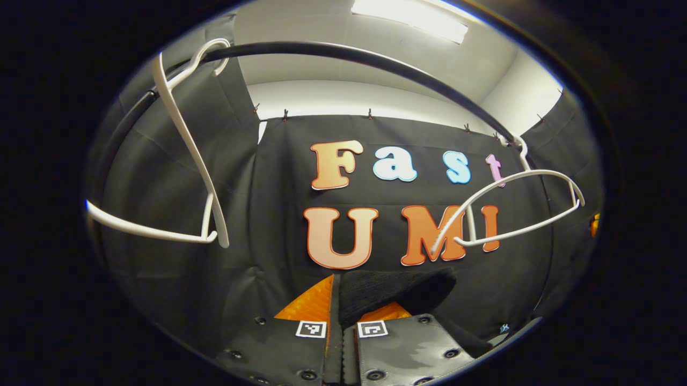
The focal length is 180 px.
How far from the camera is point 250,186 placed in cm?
77.7

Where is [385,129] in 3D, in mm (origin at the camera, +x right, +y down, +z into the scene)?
(255, -449, 936)

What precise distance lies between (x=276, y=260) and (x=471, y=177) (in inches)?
44.54

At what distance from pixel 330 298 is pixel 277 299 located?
2.430ft

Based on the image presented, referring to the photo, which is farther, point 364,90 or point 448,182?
point 364,90

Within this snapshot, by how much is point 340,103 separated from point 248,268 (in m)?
1.532

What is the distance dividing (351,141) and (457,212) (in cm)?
78.5

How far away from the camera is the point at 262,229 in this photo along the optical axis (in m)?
0.708

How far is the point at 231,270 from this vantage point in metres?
0.521

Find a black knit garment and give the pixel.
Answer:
(396, 292)

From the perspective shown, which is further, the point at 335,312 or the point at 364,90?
the point at 364,90

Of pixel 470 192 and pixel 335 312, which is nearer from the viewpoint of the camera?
pixel 335 312

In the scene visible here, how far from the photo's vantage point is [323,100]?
4.391 ft

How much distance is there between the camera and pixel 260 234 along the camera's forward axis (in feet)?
2.289

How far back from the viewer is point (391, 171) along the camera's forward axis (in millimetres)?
807

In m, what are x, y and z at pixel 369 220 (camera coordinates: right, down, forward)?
(0.110, 0.119, 0.702)

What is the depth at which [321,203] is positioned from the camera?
2.464 ft

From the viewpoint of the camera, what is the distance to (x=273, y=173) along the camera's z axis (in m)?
0.822

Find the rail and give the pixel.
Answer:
[349, 52]
